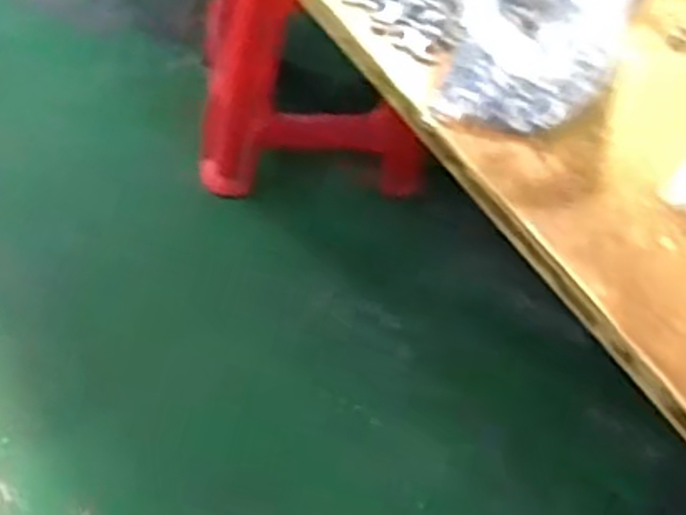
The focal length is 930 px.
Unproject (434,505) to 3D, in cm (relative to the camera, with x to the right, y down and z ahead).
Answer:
(13.2, 36.2, 136.8)

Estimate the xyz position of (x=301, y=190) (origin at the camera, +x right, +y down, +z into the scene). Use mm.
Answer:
(-74, -118, 1640)

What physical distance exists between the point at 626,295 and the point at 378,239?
2.912 feet

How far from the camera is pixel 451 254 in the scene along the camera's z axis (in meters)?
1.568

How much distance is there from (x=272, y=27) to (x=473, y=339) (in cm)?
58.5

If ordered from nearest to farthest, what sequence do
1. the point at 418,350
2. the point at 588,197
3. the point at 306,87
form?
the point at 588,197
the point at 418,350
the point at 306,87

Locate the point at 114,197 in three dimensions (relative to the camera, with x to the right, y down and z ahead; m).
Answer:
(-0.416, -0.110, 1.657)

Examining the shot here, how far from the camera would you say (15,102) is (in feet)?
5.774

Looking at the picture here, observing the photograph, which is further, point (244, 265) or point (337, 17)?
point (244, 265)

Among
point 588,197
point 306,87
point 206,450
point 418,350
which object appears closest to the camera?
point 588,197

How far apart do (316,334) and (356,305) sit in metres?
0.090

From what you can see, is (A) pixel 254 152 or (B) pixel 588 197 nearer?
(B) pixel 588 197

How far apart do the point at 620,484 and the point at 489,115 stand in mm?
742

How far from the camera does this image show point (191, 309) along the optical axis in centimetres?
151.8

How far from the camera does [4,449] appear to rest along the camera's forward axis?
52.21 inches

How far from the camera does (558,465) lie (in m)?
1.385

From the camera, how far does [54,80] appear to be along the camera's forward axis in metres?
1.802

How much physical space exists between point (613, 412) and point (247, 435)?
0.539 m

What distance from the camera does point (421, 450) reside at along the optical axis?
1427mm

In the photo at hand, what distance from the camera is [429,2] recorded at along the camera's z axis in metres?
0.853

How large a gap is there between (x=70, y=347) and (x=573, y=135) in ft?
3.020

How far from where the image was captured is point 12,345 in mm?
1424

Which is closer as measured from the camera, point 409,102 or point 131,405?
point 409,102
